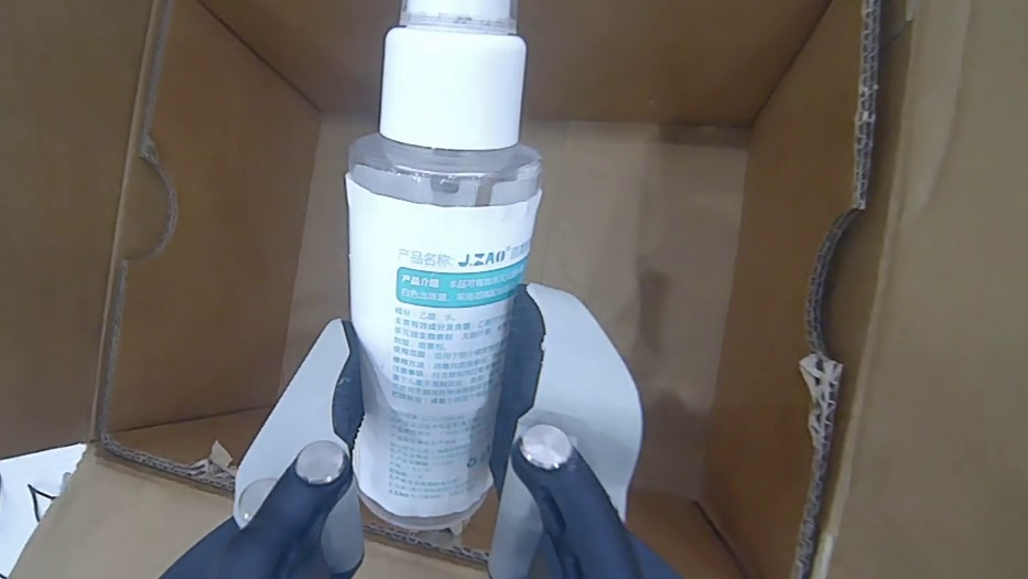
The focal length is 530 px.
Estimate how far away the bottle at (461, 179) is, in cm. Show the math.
Physical size ≈ 3.8 cm
Edges: (347, 179), (540, 179)
Size in pixels = 540 - 347 = 193 px
Distance from the camera = focal length · physical size / size in pixels = 530 · 3.8 / 193 = 10.4 cm
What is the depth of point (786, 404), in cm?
19.8
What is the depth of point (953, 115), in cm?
14.2
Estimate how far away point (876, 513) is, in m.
0.150
